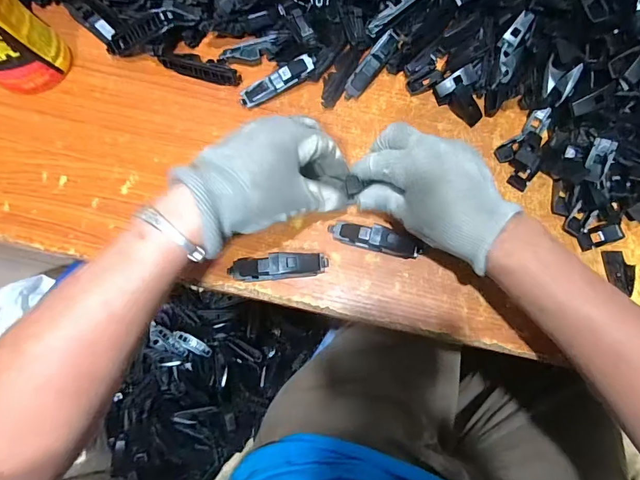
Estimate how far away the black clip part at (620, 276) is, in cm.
34.8
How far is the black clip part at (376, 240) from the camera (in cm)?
34.1
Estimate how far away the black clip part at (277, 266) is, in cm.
32.8
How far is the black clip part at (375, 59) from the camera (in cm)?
38.9
